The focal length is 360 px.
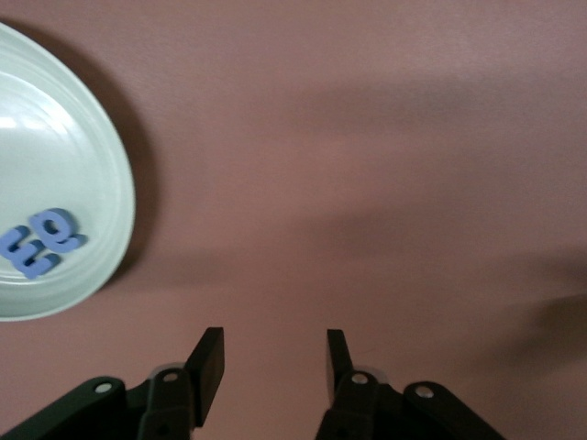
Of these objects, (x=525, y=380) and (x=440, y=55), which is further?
(x=525, y=380)

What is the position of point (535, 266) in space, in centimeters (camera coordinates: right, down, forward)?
(20.5, 3.6, 30.3)

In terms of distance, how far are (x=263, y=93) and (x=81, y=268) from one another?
182 millimetres

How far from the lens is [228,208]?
26.4 centimetres

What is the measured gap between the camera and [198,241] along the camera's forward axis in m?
0.271

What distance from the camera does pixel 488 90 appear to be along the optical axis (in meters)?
0.251

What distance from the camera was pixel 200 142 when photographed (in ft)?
0.811

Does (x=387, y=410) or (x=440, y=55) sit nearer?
(x=387, y=410)

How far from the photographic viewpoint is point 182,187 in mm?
256

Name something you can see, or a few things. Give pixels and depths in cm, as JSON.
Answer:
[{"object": "green plate", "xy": [54, 174], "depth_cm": 24.3}]

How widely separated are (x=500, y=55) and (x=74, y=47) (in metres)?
0.281

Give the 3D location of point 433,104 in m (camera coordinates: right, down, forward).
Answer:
(0.097, -0.084, 0.251)

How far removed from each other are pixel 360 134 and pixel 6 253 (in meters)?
0.265

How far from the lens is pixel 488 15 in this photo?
0.769ft

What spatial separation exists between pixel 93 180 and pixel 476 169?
0.280m

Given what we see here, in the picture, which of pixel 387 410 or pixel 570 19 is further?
pixel 570 19

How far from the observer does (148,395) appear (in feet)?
0.357

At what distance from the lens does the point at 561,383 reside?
350 millimetres
